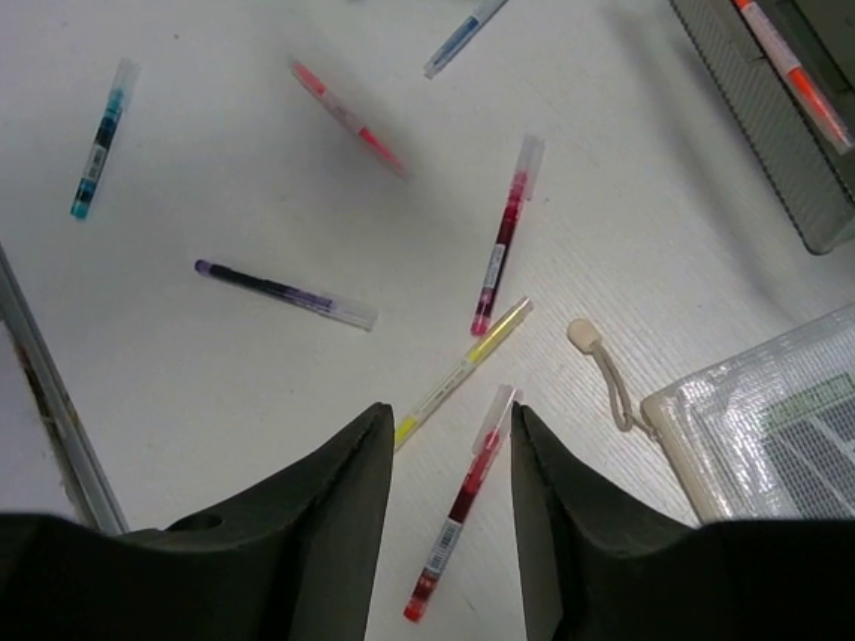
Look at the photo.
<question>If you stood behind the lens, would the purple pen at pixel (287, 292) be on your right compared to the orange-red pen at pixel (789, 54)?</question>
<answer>no</answer>
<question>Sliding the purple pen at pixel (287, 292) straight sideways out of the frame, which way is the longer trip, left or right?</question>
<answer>right</answer>
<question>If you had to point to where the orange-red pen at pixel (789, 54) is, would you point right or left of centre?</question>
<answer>right</answer>
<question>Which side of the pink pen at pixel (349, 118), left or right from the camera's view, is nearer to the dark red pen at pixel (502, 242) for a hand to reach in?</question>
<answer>right</answer>
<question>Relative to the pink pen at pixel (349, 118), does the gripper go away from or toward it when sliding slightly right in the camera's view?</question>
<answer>away from</answer>
